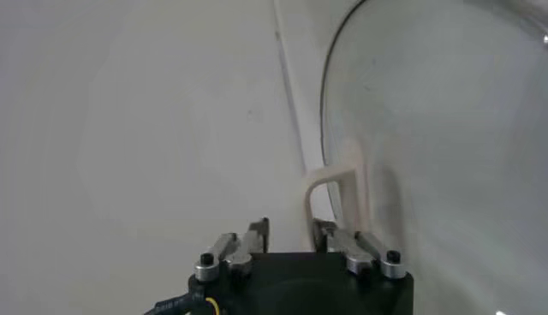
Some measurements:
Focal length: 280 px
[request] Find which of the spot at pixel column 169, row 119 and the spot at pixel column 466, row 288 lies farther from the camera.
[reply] The spot at pixel column 169, row 119
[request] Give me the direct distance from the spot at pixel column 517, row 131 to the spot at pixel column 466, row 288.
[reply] About 100 millimeters
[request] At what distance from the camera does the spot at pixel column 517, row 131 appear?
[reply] About 108 millimeters
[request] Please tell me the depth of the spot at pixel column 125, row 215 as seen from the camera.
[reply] About 459 millimeters
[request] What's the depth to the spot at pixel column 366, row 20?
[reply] About 191 millimeters
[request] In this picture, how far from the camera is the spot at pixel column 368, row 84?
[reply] About 209 millimeters
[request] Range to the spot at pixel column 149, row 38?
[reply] About 405 millimeters
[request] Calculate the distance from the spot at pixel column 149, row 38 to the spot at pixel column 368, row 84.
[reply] About 342 millimeters
